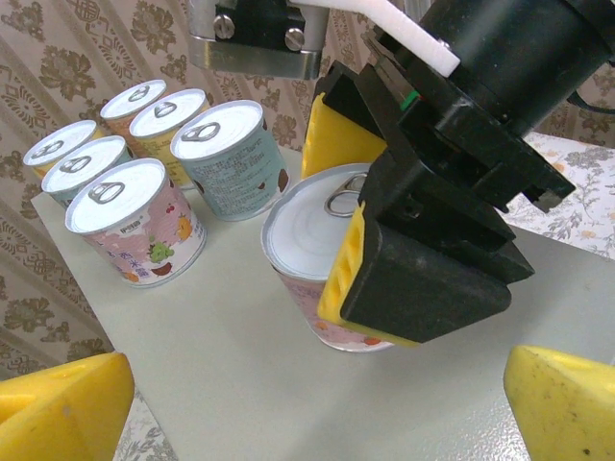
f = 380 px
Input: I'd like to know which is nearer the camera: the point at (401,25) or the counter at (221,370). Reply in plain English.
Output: The point at (401,25) is nearer.
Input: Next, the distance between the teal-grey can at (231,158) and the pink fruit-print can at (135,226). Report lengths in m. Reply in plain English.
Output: approx 0.077 meters
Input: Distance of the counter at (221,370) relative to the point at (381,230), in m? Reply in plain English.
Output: 0.146 meters
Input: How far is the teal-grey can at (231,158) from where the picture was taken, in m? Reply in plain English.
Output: 0.258 meters from the camera.
